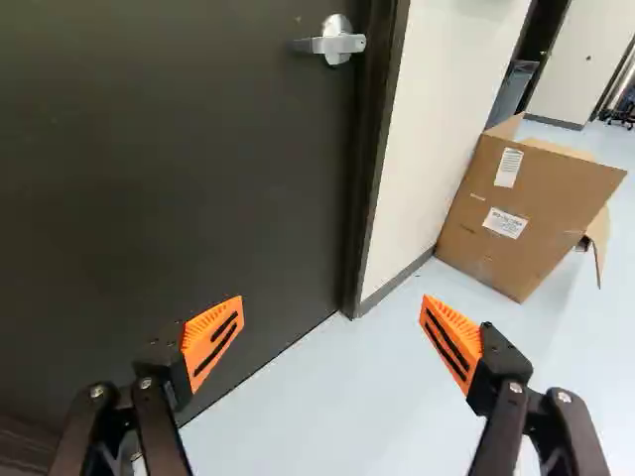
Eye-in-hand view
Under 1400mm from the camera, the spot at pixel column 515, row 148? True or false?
True.
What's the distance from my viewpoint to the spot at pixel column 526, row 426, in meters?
Roughly 0.100m.
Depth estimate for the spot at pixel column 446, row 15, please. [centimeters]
Depth: 53.5cm.
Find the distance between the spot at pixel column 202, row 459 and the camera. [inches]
Roughly 28.7in.
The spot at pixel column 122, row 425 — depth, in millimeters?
Estimated at 104mm.
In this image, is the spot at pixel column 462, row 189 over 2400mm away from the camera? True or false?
False.
